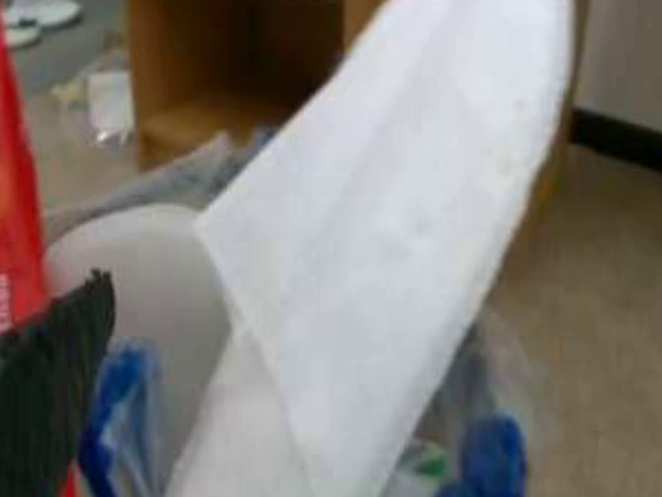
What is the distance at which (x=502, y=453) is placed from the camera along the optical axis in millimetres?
172

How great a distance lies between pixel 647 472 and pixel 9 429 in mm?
762

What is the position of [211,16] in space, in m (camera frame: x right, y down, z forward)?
(-0.199, -0.289, 1.225)

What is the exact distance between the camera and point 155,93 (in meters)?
1.158

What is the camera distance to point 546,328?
0.916m

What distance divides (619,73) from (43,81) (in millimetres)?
1129

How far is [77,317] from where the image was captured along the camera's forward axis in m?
0.113

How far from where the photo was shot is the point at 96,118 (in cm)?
130.5

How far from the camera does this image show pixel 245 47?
1.310 metres

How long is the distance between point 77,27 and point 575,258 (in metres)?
1.276

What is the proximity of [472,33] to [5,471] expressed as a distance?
0.172 m

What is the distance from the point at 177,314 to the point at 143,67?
36.35 inches

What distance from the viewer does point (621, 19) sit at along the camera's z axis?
1.202 metres

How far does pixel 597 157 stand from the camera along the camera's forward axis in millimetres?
1270

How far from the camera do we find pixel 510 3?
221 millimetres

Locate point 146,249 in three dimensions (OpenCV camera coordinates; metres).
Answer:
(-0.066, 0.001, 0.260)

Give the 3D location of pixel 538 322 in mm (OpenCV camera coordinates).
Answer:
(270, 72, 926)

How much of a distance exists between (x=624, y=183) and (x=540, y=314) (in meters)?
0.369
